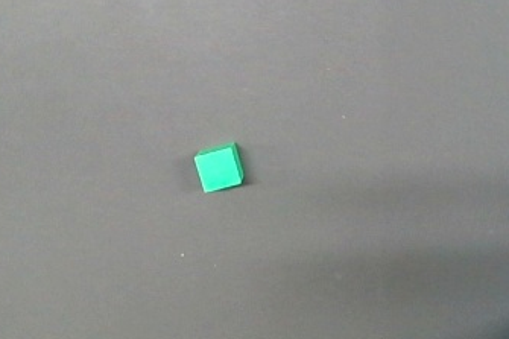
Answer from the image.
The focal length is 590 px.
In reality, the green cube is 1.6 in wide.
